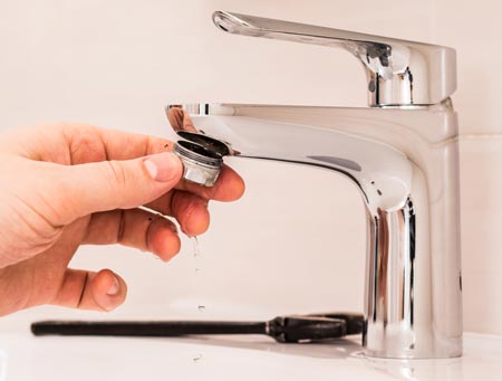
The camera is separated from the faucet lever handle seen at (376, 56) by 59.0 cm.
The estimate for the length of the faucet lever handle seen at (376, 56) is 11.5 cm.
